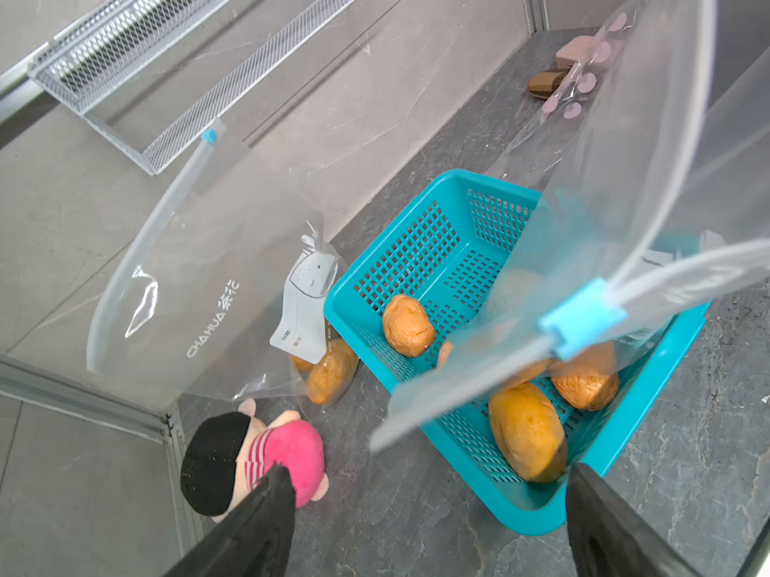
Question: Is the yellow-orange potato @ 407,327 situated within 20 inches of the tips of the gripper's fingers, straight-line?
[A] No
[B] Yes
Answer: [B] Yes

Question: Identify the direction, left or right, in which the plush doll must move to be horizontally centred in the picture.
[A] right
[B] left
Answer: [A] right

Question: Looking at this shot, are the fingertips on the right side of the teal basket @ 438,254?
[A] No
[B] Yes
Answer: [A] No

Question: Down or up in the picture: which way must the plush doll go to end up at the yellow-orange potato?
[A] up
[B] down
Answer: [A] up

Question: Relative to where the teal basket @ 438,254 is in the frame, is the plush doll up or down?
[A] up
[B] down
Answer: [B] down

